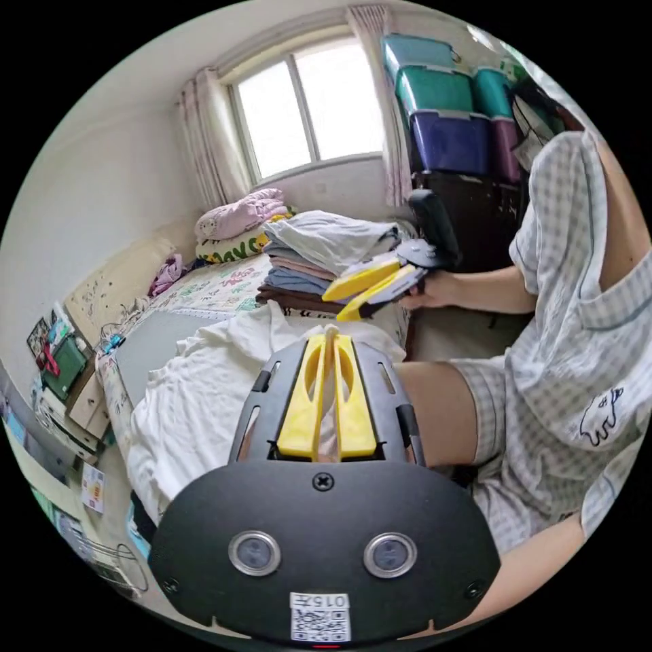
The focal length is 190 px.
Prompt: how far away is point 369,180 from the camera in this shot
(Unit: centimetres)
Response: About 129.5 cm.

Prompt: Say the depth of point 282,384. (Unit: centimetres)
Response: Roughly 8.4 cm.

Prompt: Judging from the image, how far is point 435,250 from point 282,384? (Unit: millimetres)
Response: I'd say 258 mm.

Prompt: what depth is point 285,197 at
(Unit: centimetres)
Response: Its depth is about 162.1 cm.

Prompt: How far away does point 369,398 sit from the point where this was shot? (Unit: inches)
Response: Depth: 3.1 in.

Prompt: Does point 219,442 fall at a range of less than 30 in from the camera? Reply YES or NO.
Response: YES.

